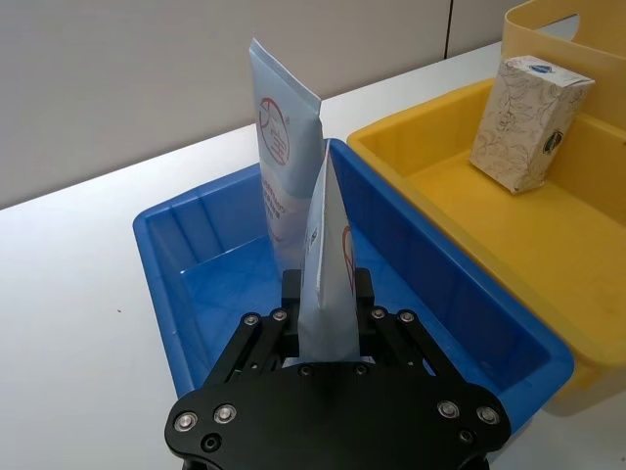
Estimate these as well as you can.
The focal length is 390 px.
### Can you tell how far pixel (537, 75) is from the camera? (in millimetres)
around 293 mm

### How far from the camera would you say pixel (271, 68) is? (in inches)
around 7.8 in

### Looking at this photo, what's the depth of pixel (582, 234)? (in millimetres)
around 314 mm

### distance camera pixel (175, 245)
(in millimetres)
around 307 mm

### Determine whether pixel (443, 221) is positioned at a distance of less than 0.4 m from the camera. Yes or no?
yes

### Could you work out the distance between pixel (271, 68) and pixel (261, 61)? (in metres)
around 0.013 m

